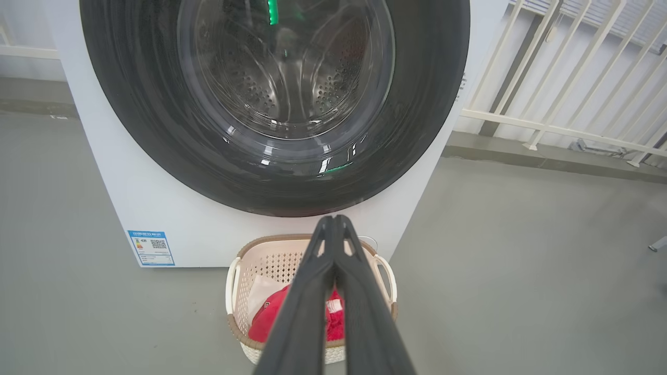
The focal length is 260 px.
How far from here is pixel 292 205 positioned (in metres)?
0.484

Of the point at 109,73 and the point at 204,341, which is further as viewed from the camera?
the point at 204,341

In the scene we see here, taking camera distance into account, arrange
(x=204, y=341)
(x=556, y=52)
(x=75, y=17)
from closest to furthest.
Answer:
1. (x=75, y=17)
2. (x=204, y=341)
3. (x=556, y=52)

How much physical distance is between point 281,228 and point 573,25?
1597 millimetres

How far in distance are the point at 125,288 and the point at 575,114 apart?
2079 mm

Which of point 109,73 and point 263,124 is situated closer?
point 109,73

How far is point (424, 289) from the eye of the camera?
0.731 meters

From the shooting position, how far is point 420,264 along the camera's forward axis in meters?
0.805

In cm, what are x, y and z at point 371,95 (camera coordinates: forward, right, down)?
(42.3, 6.1, -17.6)

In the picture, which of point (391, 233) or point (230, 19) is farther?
point (391, 233)

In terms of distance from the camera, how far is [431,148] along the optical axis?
463mm

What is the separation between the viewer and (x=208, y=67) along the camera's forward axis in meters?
0.372

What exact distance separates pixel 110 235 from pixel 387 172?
2.230 feet

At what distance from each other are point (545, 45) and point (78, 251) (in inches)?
77.09

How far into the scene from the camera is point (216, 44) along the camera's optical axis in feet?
1.184

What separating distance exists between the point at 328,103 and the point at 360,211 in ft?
0.757

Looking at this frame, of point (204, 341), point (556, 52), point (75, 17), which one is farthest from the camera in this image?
point (556, 52)

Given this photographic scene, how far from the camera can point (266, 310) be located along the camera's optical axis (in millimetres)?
474

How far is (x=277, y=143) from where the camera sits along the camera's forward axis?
1.486 feet

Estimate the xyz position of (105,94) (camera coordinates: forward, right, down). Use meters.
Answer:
(0.322, -0.308, -0.142)

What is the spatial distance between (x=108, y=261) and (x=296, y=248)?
0.427m

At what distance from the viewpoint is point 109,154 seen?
0.396m

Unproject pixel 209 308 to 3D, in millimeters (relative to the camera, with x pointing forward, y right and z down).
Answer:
(534, -268, 234)
